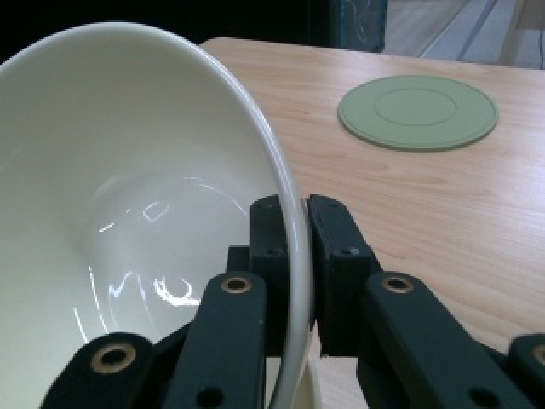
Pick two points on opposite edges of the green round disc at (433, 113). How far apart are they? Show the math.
True size ≈ 15.5 cm
Endpoints: (339, 113), (496, 113)
Size in pixels = 496 - 339 = 157 px
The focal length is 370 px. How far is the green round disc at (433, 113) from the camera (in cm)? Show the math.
Depth = focal length * true size / size in pixels = 370 * 15.5 / 157 = 36.5 cm
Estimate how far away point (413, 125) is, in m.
0.372
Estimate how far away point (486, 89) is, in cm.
41.4
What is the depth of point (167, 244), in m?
0.167
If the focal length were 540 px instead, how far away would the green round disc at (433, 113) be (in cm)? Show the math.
Depth = focal length * true size / size in pixels = 540 * 15.5 / 157 = 53.3 cm
